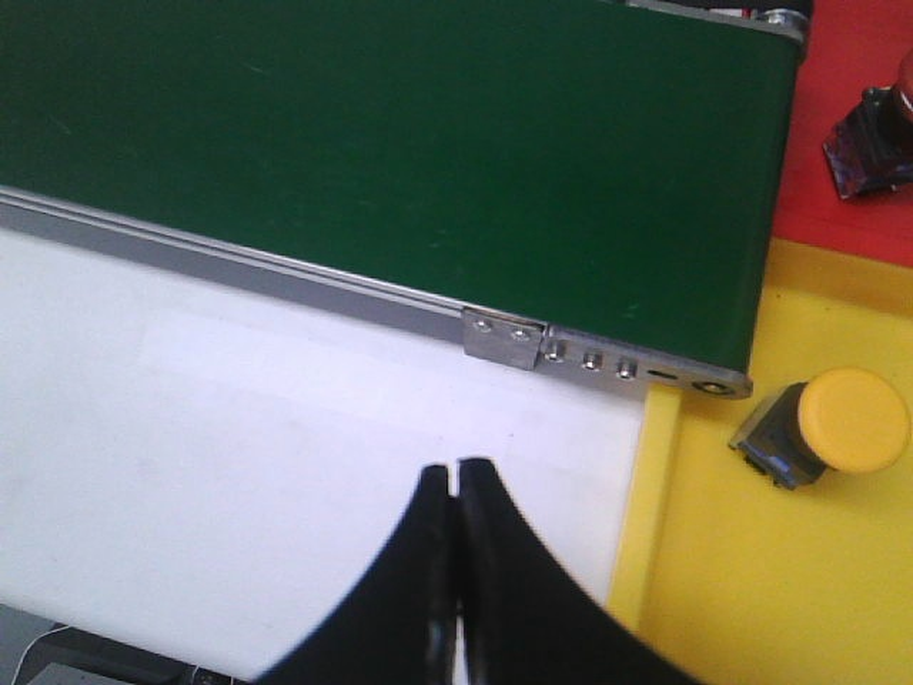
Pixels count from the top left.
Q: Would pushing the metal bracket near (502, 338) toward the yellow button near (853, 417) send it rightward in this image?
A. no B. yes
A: B
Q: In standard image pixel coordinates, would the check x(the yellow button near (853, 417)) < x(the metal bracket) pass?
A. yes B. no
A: B
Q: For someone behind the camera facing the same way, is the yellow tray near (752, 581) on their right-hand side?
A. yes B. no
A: A
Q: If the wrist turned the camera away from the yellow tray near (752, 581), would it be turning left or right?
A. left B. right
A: A
